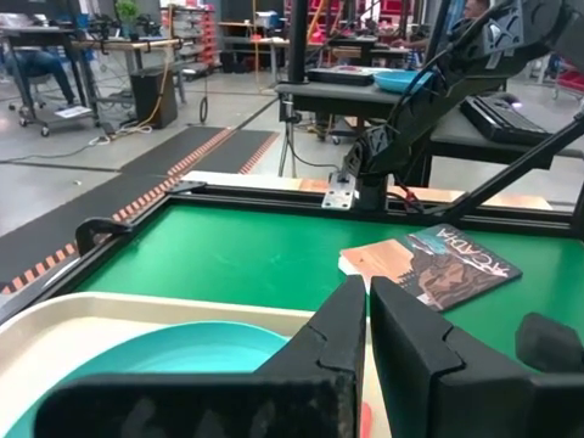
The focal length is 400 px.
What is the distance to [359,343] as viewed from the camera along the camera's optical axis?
66 millimetres

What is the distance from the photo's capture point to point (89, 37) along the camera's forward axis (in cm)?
398.2

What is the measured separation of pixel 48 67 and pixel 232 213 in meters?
4.35

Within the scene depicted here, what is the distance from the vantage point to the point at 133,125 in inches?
167.90

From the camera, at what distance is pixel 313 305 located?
0.49 m

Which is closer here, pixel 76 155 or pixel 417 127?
pixel 417 127

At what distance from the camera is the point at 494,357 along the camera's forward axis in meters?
0.06

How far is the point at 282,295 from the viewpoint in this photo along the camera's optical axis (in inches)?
20.22

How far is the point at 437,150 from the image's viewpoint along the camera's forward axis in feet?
3.19

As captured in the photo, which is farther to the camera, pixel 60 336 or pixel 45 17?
pixel 45 17

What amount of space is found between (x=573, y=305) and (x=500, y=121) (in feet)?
2.04

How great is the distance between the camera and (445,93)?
440mm

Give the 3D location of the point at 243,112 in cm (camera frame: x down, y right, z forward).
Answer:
(-123.9, -54.8, 467.8)

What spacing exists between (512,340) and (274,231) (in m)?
0.38

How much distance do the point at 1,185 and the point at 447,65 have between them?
3.38 metres

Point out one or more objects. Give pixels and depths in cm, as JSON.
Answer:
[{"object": "book", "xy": [433, 267], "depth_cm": 54.4}, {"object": "green table", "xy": [243, 248], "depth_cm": 61.4}]

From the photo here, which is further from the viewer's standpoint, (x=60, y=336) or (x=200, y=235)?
(x=200, y=235)

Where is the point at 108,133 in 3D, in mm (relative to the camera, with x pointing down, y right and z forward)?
(-816, -1732, 3936)
